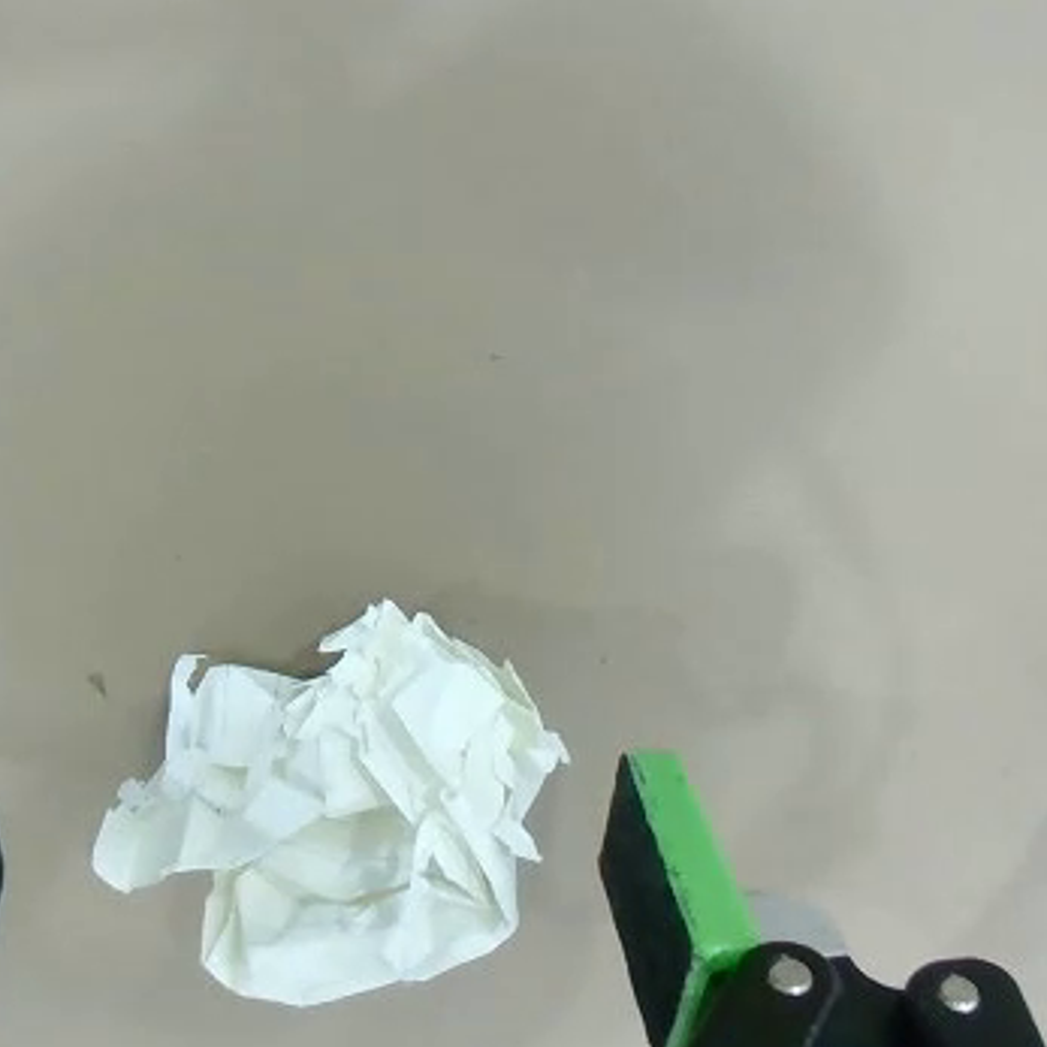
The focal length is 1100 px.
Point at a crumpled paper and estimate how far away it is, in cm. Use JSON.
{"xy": [333, 834], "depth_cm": 13.8}
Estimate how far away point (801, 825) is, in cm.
18.2
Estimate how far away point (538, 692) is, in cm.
16.3
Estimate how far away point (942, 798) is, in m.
0.184
